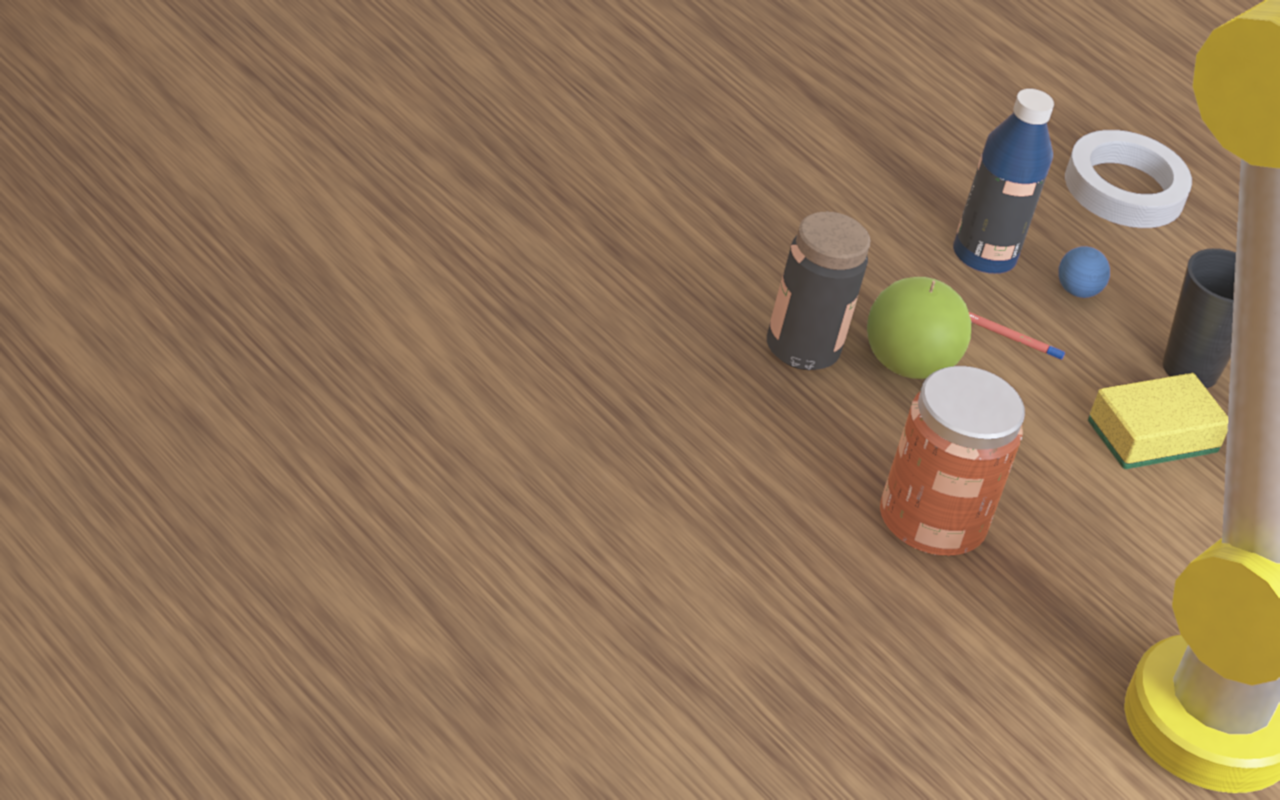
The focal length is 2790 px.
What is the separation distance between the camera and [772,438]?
213.9cm

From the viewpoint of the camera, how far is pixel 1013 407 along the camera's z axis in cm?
202.2

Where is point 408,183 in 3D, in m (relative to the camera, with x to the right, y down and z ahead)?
(-0.190, -0.178, 2.294)

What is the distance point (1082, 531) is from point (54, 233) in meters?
0.82

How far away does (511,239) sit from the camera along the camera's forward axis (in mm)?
2263

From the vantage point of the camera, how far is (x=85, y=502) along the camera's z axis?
1961 mm

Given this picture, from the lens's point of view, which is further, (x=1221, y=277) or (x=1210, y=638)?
(x=1221, y=277)

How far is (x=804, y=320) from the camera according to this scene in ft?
7.11

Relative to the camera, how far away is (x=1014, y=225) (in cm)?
231.0

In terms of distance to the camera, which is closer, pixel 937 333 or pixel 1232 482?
pixel 1232 482

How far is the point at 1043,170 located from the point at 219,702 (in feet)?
2.76

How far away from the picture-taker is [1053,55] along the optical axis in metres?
2.61

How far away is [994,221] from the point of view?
2.31 metres

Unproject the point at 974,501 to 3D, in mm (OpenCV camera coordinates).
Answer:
(244, 74, 2033)

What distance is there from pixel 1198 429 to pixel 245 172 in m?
0.79

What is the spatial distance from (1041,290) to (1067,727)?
1.615 ft

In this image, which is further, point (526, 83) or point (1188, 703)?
point (526, 83)
